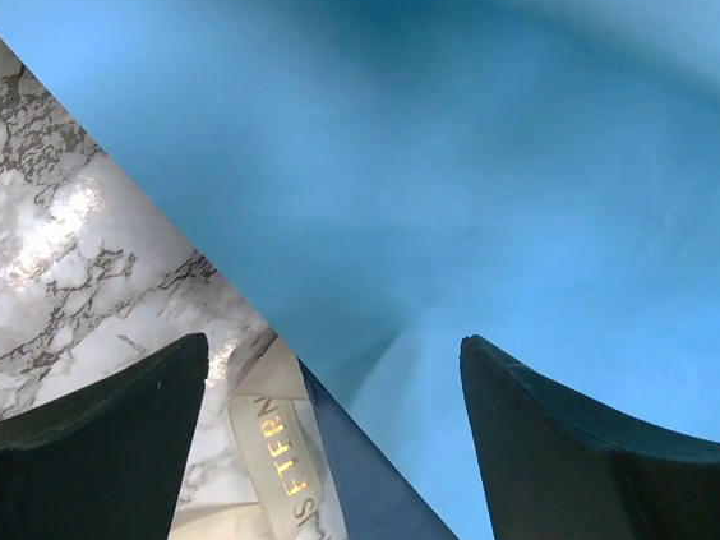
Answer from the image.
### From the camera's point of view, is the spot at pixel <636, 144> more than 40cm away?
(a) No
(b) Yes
a

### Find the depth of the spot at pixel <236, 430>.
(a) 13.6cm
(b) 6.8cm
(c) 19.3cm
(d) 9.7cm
c

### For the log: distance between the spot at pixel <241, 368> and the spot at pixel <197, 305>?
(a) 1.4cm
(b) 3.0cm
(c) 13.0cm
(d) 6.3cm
b

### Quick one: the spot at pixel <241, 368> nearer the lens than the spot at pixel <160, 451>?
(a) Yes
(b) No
b

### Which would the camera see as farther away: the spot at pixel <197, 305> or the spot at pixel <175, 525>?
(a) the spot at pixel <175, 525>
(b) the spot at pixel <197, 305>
a

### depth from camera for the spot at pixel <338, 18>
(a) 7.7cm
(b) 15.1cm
b

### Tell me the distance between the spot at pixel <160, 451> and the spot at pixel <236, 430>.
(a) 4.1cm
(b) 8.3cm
b

